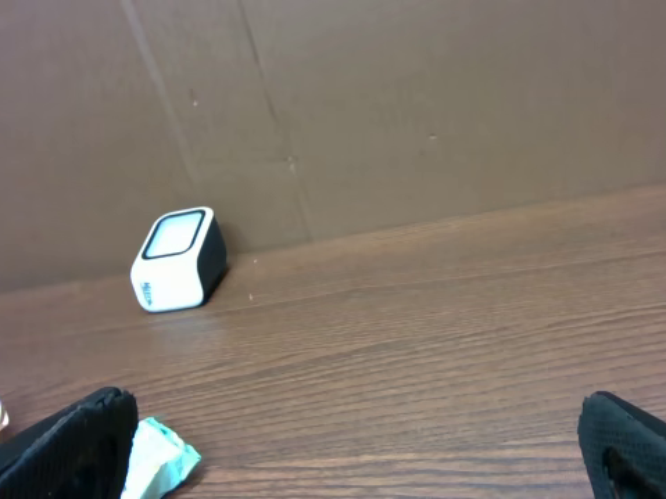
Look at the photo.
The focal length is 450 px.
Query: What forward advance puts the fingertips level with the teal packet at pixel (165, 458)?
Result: Still 5.7 in.
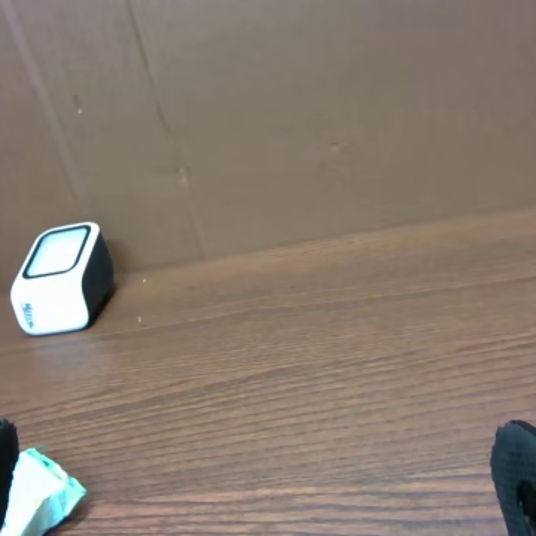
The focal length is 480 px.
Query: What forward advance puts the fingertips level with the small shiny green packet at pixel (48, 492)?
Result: Still 5.7 in.
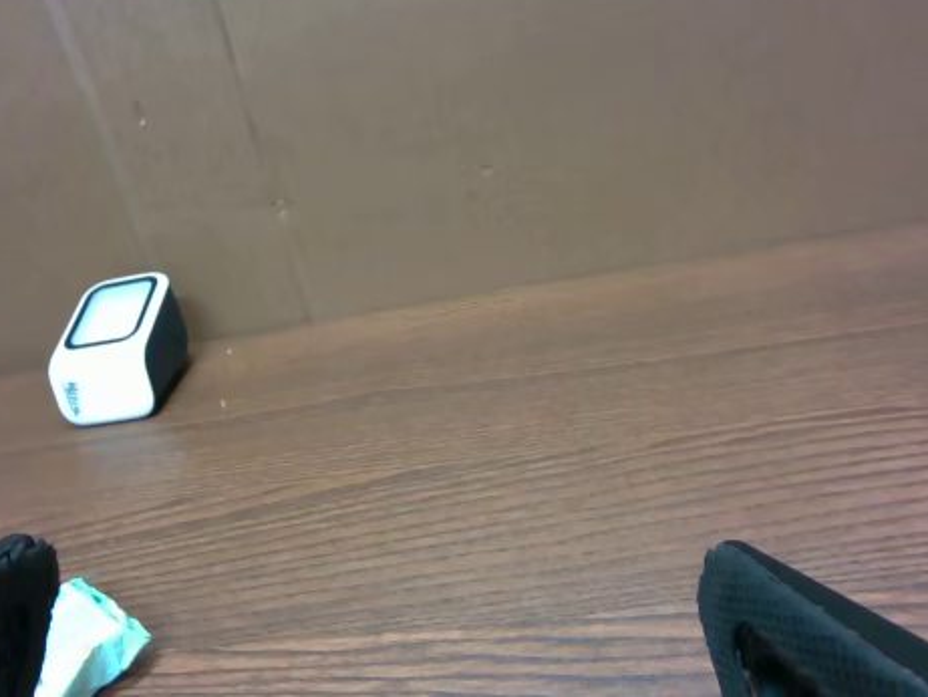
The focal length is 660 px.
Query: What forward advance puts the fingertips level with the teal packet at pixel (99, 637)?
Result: Still 5.7 in.
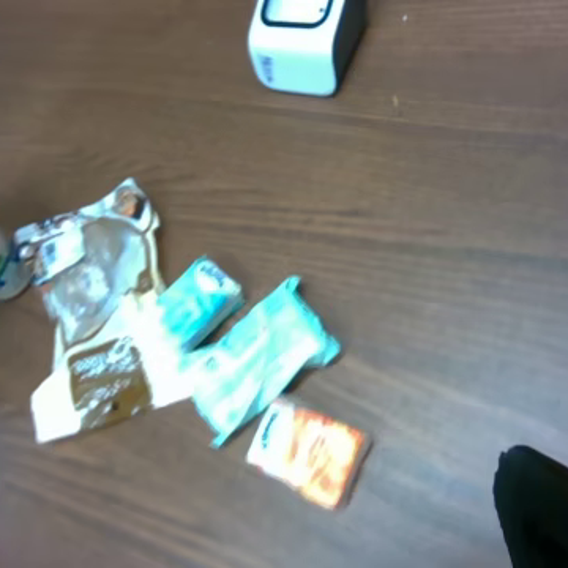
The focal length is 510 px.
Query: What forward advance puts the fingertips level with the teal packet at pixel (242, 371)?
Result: Still 10.4 in.
